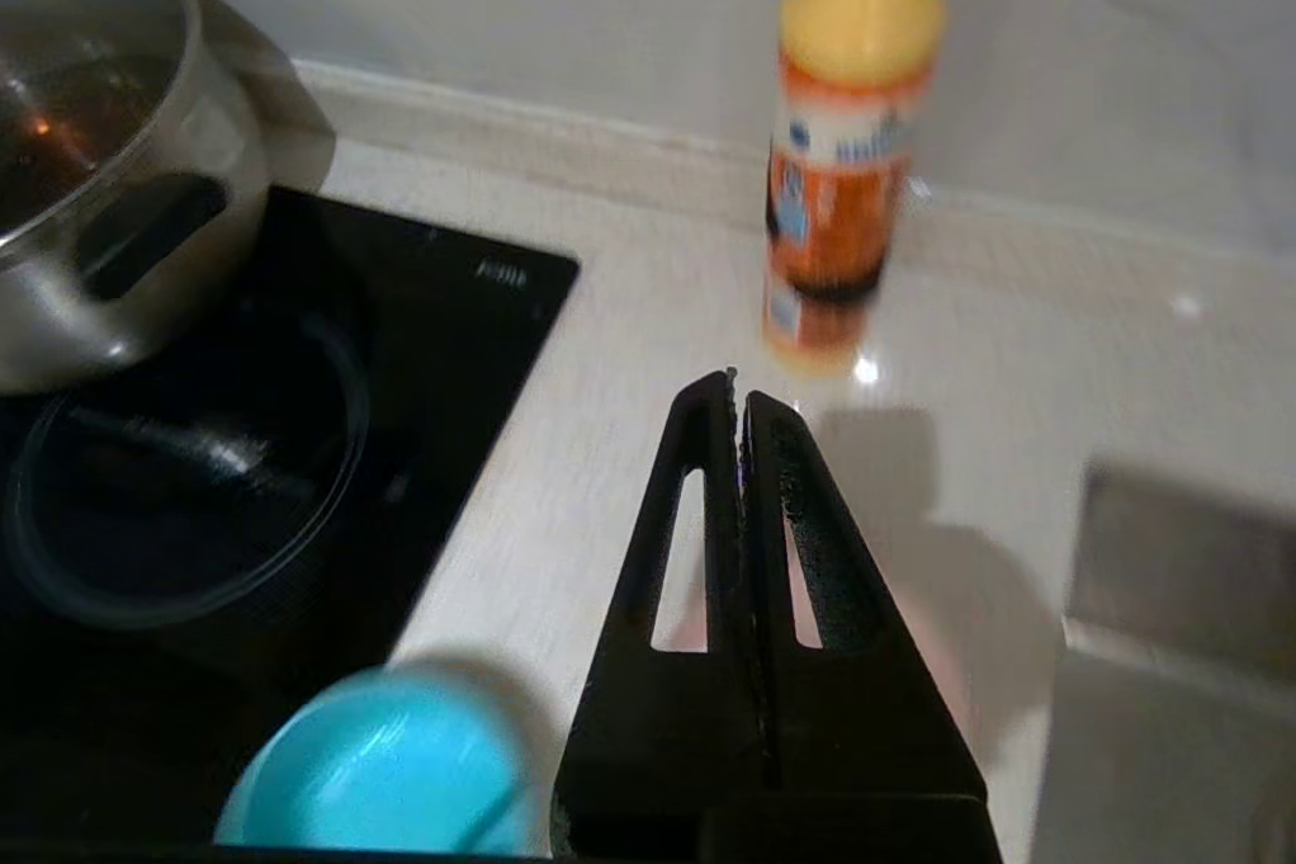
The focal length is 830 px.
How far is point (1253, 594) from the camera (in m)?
0.374
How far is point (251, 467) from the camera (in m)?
0.425
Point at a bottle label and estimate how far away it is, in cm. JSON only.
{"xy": [842, 133], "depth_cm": 30.3}
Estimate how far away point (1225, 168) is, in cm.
39.3
